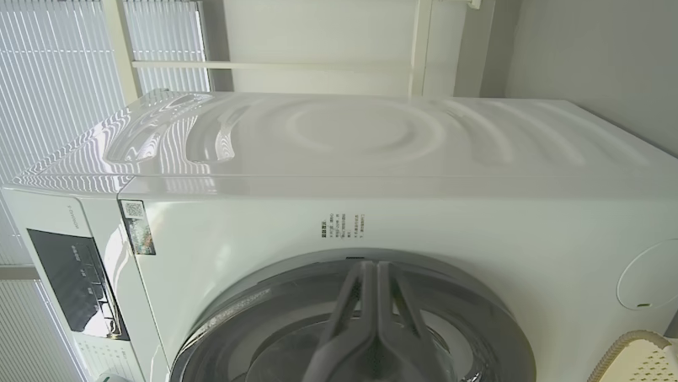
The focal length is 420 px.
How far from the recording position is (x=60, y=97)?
60.25 inches

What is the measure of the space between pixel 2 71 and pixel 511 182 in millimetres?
1726

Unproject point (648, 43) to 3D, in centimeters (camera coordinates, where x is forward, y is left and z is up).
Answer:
(65.2, -49.4, 23.7)

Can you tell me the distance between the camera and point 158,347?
518mm

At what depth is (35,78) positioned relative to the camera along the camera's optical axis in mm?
1504

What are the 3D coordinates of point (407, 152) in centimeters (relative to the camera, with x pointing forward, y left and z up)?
(55.9, -9.1, 5.1)

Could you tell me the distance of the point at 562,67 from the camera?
90.8 cm

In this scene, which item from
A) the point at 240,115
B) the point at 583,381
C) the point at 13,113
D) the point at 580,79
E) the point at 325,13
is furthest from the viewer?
the point at 13,113

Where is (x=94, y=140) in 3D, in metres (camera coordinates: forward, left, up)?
(0.569, 0.321, 0.065)

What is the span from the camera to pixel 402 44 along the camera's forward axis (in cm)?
133.5

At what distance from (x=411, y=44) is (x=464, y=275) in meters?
1.035

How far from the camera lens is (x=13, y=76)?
1.496 metres

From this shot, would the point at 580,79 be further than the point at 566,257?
Yes

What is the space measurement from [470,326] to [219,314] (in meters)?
0.290

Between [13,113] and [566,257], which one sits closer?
[566,257]

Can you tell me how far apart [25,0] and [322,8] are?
0.954m

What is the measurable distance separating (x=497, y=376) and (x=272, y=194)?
0.368m

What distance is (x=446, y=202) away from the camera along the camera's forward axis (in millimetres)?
445

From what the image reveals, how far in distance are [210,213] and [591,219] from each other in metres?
0.423

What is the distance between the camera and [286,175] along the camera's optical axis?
492 millimetres

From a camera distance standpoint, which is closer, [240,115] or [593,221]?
[593,221]

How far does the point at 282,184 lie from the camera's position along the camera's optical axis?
47.1cm

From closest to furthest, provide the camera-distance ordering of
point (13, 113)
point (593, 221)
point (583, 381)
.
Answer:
point (593, 221) → point (583, 381) → point (13, 113)
